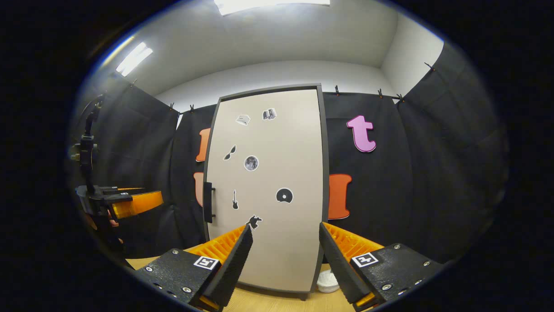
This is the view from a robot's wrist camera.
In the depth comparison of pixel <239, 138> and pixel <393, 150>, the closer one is pixel <239, 138>.
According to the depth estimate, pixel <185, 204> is 79 centimeters from the camera.
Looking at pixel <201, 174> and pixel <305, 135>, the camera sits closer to pixel <305, 135>.
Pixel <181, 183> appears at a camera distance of 81 centimeters.
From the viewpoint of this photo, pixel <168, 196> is 77 centimeters away.
